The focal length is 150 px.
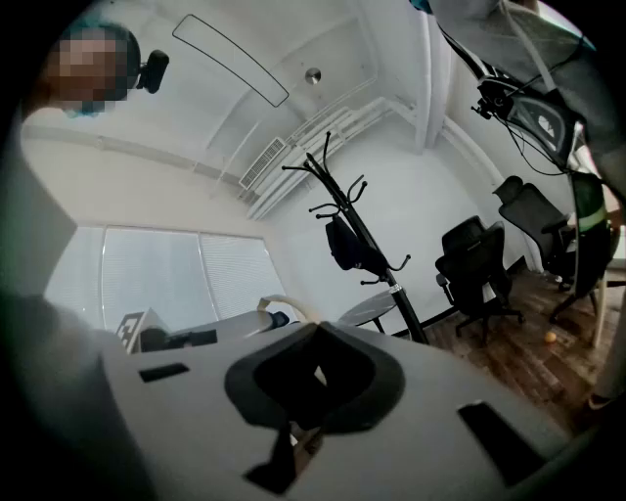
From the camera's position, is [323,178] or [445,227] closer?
[323,178]

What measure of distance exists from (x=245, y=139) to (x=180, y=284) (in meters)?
1.86

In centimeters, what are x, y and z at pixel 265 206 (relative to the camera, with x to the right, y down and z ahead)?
(-87.2, -72.6, 243.4)

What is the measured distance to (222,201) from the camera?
7.317 feet

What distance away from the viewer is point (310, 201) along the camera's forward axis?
2.47 metres

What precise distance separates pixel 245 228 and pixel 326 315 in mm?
1957

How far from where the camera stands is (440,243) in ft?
4.81

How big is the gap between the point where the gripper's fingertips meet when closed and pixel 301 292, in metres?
2.46

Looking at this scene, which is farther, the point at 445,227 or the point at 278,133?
the point at 278,133

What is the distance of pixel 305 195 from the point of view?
252.0 centimetres

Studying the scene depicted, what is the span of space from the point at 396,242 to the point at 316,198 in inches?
56.98

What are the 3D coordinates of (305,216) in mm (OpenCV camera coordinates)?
(-176, -553, 2501)

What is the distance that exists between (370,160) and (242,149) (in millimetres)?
2013

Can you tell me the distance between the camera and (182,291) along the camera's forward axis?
1.17m

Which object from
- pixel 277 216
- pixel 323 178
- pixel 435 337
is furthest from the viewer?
pixel 277 216

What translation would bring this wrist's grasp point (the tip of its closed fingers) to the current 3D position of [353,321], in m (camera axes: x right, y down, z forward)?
(0.345, 0.600, 1.122)

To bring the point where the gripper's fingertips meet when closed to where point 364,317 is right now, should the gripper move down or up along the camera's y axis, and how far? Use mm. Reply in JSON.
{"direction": "down", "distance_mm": 546}

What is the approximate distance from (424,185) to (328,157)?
4.691 ft

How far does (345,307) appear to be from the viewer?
209.0 centimetres

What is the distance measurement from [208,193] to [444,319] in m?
3.86

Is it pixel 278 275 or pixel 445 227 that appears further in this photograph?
pixel 278 275

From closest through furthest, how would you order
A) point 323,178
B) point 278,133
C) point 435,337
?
1. point 323,178
2. point 435,337
3. point 278,133

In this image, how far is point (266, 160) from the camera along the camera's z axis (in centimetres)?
182.1

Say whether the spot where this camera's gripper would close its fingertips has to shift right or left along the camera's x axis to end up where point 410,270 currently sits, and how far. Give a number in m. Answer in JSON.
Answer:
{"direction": "right", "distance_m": 1.165}

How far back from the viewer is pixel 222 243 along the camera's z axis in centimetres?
187.5

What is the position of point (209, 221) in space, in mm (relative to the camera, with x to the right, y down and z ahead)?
(-1541, -396, 1861)

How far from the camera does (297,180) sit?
220.9 cm
